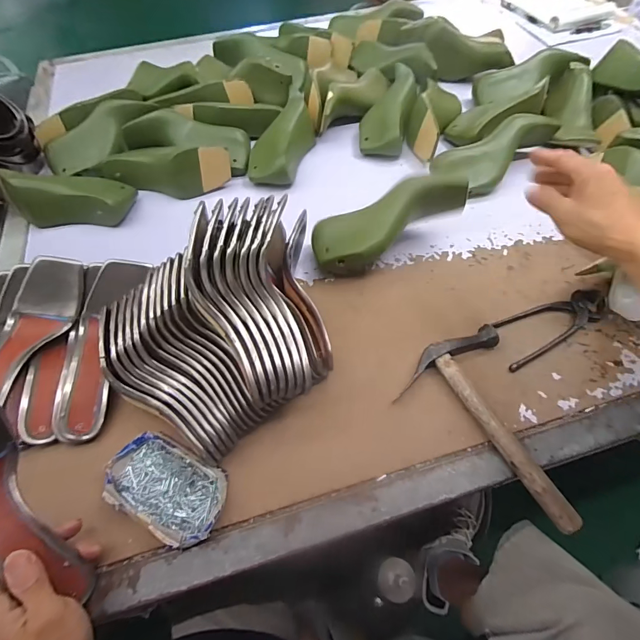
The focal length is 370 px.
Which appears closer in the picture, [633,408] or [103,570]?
[103,570]

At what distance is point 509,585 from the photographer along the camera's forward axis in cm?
41.4

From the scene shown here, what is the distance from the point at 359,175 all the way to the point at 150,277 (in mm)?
430

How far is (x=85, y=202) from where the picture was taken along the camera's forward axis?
57.9cm

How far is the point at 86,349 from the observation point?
0.448 meters

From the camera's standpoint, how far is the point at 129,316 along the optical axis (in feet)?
1.403

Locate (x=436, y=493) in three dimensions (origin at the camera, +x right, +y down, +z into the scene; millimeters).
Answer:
(123, 183, 389)

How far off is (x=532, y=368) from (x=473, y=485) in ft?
0.555

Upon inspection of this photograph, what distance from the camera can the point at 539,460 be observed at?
40.2 centimetres

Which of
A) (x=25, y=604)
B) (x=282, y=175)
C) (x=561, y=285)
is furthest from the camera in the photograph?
(x=282, y=175)

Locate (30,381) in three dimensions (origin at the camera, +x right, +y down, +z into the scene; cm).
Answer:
(-33.9, 7.2, 43.3)

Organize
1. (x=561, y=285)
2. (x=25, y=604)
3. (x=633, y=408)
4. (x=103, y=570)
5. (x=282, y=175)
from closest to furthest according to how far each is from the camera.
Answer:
(x=25, y=604) < (x=103, y=570) < (x=633, y=408) < (x=561, y=285) < (x=282, y=175)

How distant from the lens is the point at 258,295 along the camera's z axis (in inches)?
15.92

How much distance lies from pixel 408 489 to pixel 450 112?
68.8cm

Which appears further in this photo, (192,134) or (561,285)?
(192,134)

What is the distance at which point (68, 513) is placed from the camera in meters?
0.384

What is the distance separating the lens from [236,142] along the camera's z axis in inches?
26.71

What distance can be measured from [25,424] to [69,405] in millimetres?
51

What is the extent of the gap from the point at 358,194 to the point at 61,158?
1.719 feet

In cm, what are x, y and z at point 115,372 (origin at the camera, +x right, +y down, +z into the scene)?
(-22.3, 5.7, 40.2)

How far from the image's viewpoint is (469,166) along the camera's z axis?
2.056 ft

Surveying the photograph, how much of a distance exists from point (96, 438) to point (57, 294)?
0.189m

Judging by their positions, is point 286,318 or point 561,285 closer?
point 286,318
